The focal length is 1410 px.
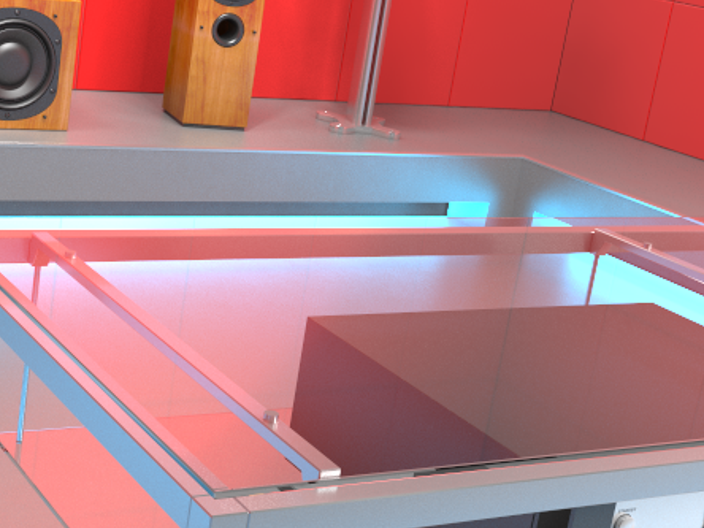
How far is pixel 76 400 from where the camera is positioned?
95 centimetres

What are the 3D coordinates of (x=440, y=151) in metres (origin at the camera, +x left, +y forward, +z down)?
(-0.27, 4.38, -0.35)

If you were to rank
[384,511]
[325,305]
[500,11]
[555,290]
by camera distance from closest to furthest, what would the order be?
[384,511] < [325,305] < [555,290] < [500,11]

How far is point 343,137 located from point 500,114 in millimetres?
1097

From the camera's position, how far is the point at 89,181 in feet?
12.1

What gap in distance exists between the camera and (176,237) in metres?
1.29

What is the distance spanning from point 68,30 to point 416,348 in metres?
2.84

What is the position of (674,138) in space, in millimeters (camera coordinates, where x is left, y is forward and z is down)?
(-1118, 5062, -439)

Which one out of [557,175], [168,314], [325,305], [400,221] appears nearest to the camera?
[168,314]

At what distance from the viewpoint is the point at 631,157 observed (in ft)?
15.8

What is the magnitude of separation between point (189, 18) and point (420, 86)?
4.32 feet

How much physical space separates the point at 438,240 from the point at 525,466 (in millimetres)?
518

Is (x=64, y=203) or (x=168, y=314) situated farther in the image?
(x=64, y=203)

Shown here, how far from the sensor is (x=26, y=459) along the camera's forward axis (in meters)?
1.27

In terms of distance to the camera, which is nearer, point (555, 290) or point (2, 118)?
point (555, 290)

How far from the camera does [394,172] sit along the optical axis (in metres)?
4.25

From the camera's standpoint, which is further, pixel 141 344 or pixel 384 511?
pixel 141 344

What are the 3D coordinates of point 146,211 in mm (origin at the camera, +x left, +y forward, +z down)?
(597, 4056, -152)

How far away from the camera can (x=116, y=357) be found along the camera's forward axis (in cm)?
97

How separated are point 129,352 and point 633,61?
446 centimetres

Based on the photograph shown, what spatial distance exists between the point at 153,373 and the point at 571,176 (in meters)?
3.48

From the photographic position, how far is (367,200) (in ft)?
13.9

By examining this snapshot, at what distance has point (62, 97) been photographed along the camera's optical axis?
12.4 ft
